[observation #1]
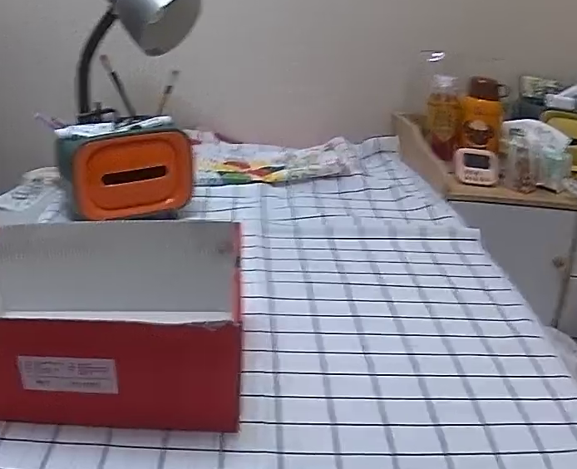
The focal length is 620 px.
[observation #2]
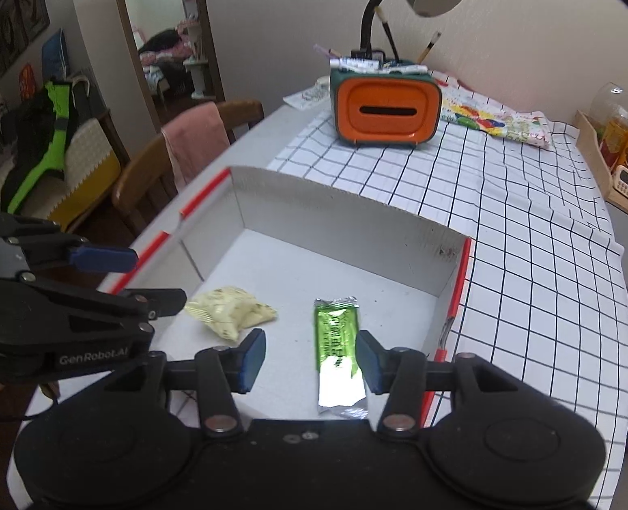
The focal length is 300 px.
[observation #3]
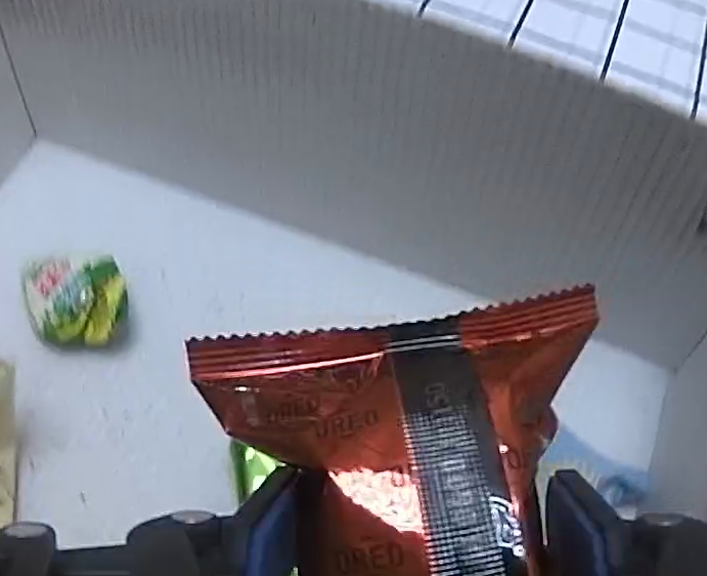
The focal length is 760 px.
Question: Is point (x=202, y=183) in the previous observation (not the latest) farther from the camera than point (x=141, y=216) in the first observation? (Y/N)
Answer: N.

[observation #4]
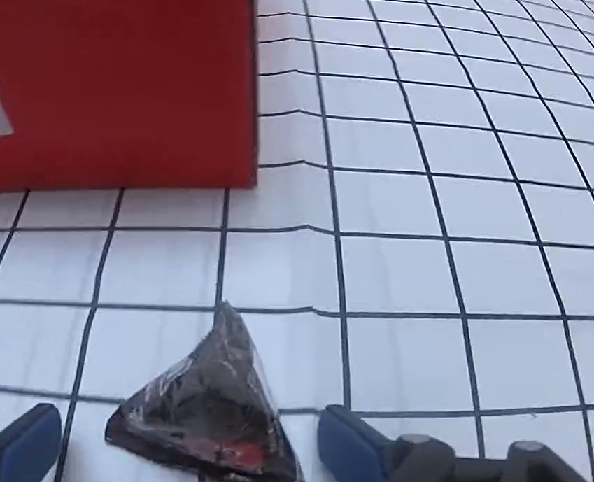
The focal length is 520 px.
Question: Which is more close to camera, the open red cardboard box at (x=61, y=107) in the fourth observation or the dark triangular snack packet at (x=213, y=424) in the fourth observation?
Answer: The dark triangular snack packet.

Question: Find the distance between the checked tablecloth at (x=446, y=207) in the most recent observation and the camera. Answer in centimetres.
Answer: About 22.8 cm.

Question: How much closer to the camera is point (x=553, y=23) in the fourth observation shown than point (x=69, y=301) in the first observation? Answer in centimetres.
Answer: 29.2 cm.

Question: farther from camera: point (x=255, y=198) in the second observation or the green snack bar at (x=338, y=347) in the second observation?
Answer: Point (x=255, y=198) in the second observation.

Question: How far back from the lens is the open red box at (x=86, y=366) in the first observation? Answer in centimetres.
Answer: About 45.6 cm.

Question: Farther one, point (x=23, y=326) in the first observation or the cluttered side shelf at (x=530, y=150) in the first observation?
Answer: The cluttered side shelf at (x=530, y=150) in the first observation.

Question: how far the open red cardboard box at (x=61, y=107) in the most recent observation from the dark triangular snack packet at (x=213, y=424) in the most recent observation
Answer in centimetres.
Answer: About 13.2 cm.

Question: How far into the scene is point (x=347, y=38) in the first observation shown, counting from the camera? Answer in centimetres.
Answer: About 128.3 cm.

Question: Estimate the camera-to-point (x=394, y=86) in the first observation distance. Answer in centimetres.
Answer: About 132.5 cm.

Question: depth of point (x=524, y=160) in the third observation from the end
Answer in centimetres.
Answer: About 50.5 cm.

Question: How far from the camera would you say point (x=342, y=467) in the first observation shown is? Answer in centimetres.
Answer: About 46.3 cm.

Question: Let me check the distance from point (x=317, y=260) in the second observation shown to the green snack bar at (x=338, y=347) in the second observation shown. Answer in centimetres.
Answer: About 12.4 cm.

